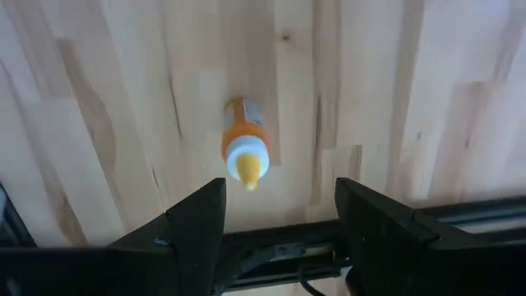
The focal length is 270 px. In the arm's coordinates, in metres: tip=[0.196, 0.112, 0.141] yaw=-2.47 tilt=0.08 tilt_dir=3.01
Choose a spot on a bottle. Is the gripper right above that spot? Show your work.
Bottle: pixel (245, 145)
Where the gripper would land: (265, 100)
Offset right in the picture ≈ -0.019 m
Offset up in the picture ≈ -0.006 m
Picture right, in the arm's axes = (cos(yaw), sin(yaw)) = (cos(-2.47), sin(-2.47)) = (-0.783, -0.622)
Picture up, in the arm's axes = (-sin(yaw), cos(yaw)) = (0.622, -0.783)
Move = offset right × picture right + offset up × picture up = -0.019 × (-0.783, -0.622) + (-0.006) × (0.622, -0.783) = (0.011, 0.017) m
Target = tip + move = (0.196, 0.112) + (0.011, 0.017) = (0.207, 0.129) m
Length of the move = √(0.011² + 0.017²) = 0.02025 m
Lined up (within 0.02 m)? 0.02025 ≥ 0.02, so no
